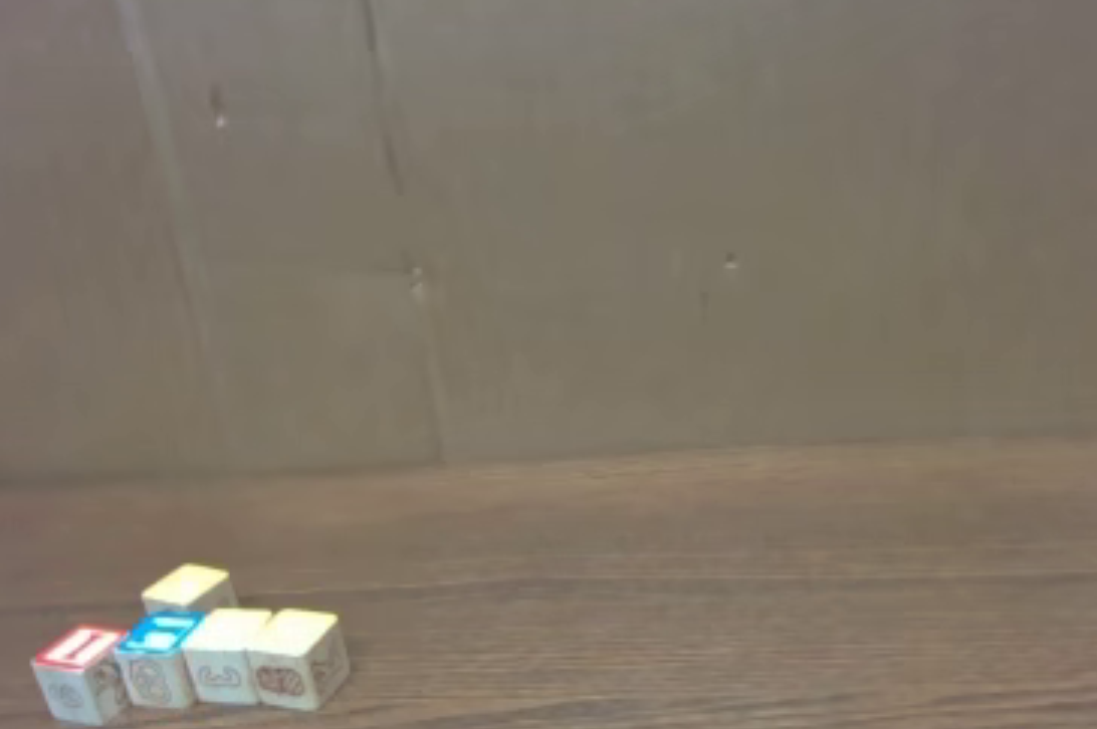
<question>If the whitish block at 76,667 and the pale yellow block at 296,649 traded places in a tray, with the pale yellow block at 296,649 moving to where the whitish block at 76,667 is, which way in the image would the pale yellow block at 296,649 move, right or left?
A: left B: right</question>
<answer>A</answer>
<question>In a left-right mirrored copy of this photo, which side shows the whitish block at 76,667, right or left?
A: left B: right</question>
<answer>B</answer>
